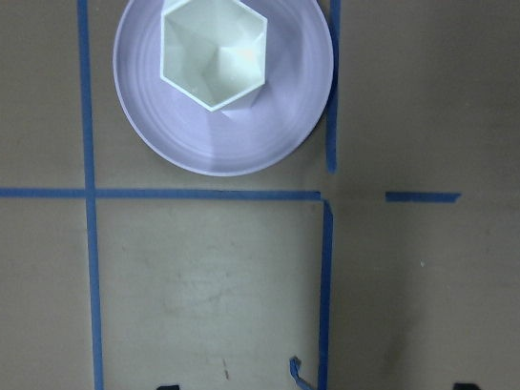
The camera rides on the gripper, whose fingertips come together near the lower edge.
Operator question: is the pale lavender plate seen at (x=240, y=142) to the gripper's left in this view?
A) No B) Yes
B) Yes
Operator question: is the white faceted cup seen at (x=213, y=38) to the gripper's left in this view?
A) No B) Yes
B) Yes
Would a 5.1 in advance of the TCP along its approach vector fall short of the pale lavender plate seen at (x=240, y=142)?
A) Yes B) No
A) Yes
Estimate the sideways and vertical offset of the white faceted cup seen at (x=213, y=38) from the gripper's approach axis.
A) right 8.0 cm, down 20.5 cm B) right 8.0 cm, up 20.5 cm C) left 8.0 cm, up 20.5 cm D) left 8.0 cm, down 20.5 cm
C) left 8.0 cm, up 20.5 cm
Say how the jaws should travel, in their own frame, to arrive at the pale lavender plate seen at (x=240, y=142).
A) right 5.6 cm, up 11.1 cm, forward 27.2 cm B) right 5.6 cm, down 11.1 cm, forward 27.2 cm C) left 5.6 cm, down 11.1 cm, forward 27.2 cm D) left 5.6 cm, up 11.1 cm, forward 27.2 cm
D) left 5.6 cm, up 11.1 cm, forward 27.2 cm
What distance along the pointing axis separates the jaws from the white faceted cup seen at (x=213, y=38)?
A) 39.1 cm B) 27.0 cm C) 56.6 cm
B) 27.0 cm
